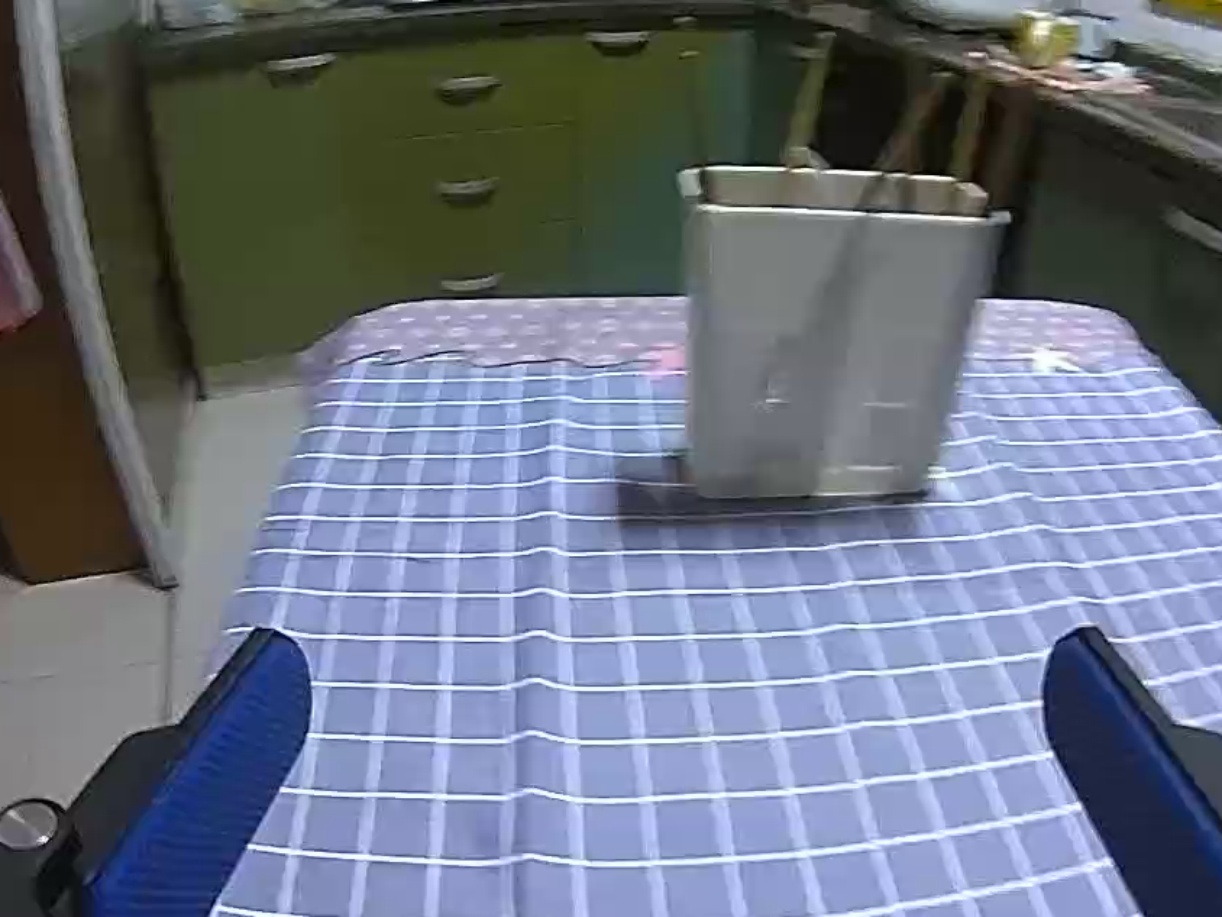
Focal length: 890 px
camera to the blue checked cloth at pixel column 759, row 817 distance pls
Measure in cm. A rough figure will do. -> 30 cm
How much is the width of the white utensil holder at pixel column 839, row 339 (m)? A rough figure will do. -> 0.14 m
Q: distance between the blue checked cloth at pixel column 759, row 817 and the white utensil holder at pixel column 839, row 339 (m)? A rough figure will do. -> 0.22 m
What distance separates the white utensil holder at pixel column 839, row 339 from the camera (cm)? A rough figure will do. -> 41 cm
